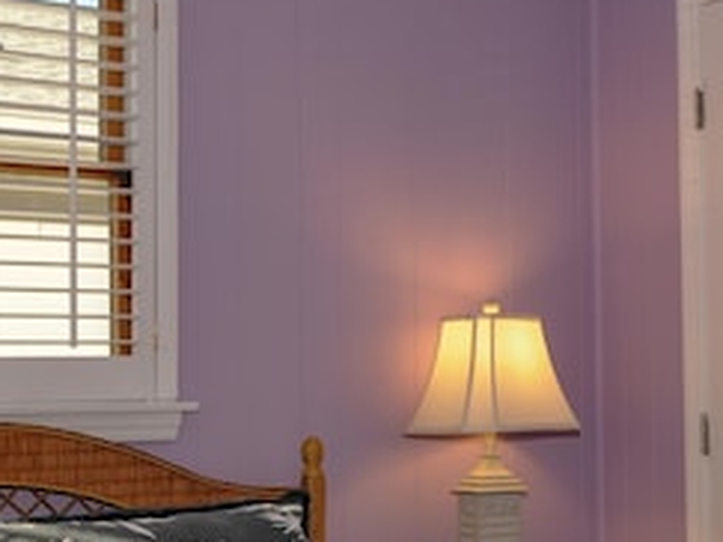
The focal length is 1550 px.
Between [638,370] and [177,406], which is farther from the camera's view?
[638,370]

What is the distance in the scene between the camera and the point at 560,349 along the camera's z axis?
4381 millimetres

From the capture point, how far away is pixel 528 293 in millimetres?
4337

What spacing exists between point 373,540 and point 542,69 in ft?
4.71

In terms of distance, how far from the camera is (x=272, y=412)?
3820mm

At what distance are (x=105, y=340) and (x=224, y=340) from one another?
0.31 metres

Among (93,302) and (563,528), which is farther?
(563,528)

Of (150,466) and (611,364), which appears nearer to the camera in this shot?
(150,466)

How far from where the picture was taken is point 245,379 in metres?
3.78

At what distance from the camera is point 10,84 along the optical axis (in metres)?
3.47

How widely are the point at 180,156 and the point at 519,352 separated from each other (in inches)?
37.8

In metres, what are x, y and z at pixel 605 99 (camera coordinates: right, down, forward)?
(0.71, -0.49, 4.47)

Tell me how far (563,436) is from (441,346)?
1.90 feet

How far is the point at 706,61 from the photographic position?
4135mm

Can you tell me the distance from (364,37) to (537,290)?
2.86ft

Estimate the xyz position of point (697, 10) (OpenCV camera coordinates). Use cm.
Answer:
(91, -70, 417)

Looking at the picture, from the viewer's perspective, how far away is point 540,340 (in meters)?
3.92

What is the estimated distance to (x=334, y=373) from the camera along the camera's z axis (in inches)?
155

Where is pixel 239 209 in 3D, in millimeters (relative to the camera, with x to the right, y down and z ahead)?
(-294, -147, 3799)

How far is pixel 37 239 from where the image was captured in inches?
137

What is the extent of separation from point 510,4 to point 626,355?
1.04 metres
